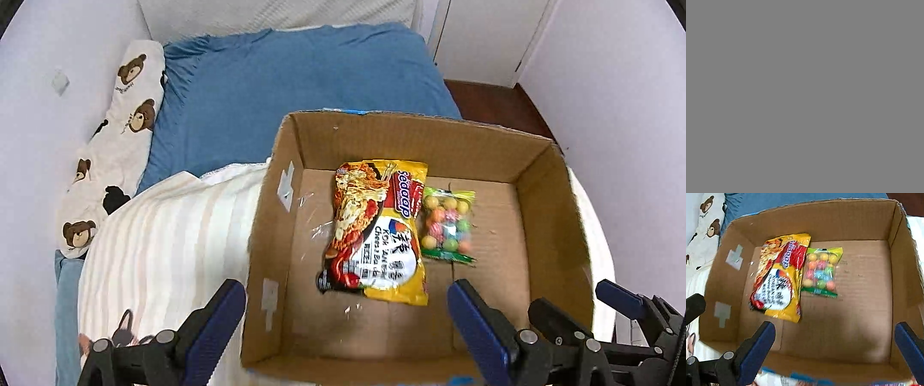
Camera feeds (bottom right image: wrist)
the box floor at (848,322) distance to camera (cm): 24.1
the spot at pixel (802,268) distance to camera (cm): 27.7
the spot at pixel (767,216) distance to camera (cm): 25.4
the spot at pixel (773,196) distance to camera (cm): 94.0
